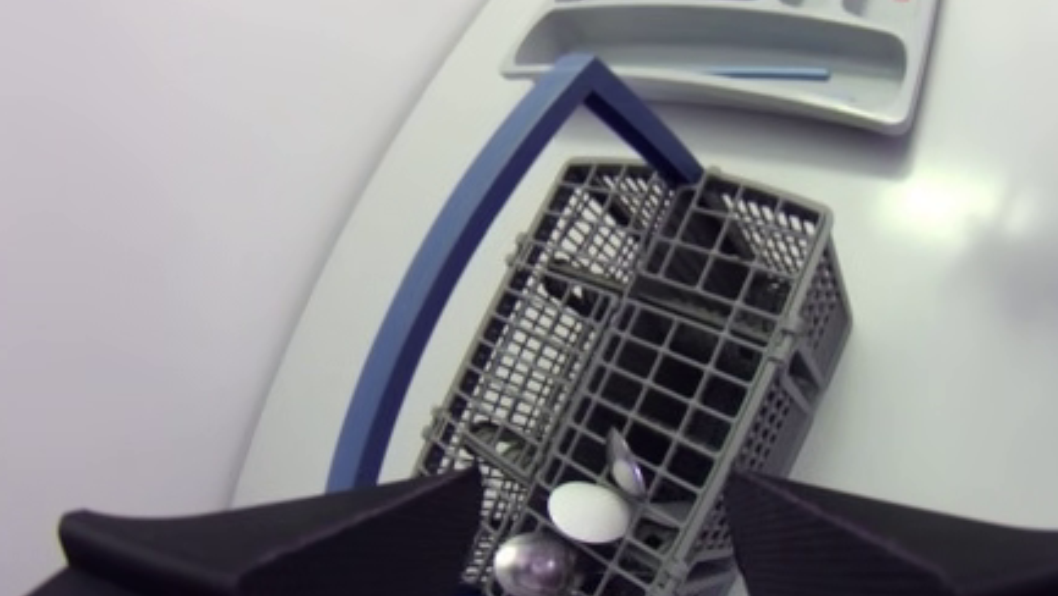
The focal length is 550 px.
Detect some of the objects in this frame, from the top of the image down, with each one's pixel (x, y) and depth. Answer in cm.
- metal spoon: [507, 443]; 24.8 cm
- metal spoon: [626, 472]; 20.6 cm

